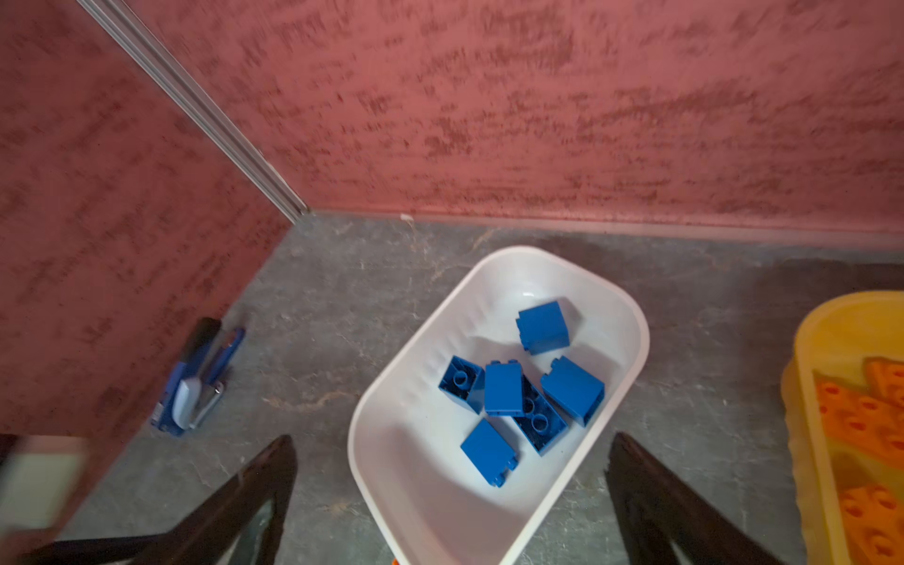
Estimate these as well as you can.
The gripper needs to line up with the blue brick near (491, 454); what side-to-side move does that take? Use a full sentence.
Lining my fingers up with the blue brick near (491, 454) takes a sideways move of 0.040 m right.
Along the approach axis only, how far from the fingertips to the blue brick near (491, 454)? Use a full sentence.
The remaining forward travel before the fingers are even with the blue brick near (491, 454) is 0.113 m.
